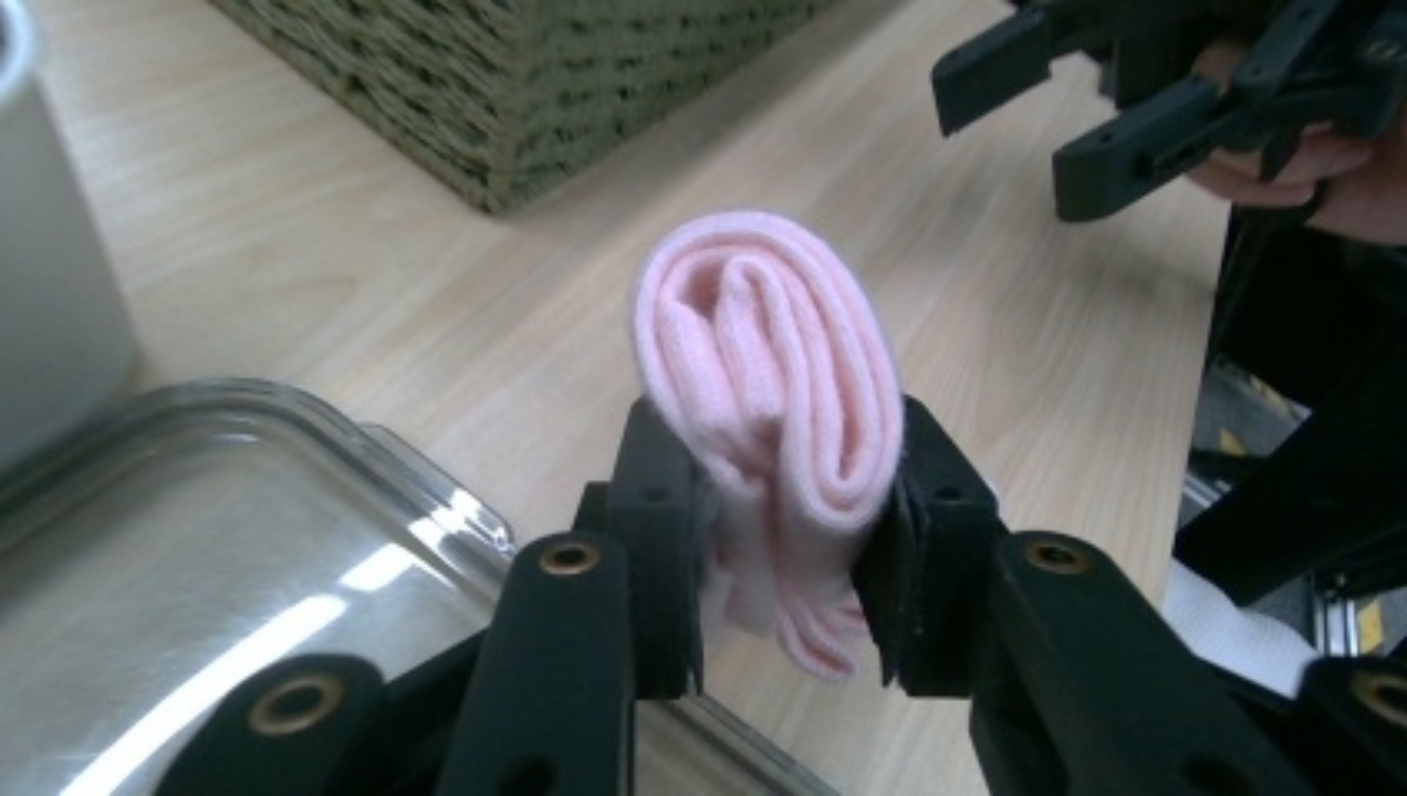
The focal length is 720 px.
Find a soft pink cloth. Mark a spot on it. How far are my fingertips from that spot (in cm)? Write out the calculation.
Where the fingertips would meet: pixel (766, 445), depth ≈ 11.4 cm
Soft pink cloth: pixel (774, 393), depth ≈ 8.6 cm
Ahead = object depth - fingertip depth = 8.6 - 11.4 = -2.8 cm
Right of the fingertips ≈ -0.1 cm
Down from the fingertips ≈ -0.8 cm
Distance = √(ahead² + right² + down²) = √((-2.8)² + (-0.1)² + (-0.8)²) = 2.9 cm
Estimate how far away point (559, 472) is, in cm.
17.7
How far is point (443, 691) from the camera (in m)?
0.06
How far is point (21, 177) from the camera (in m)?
0.10
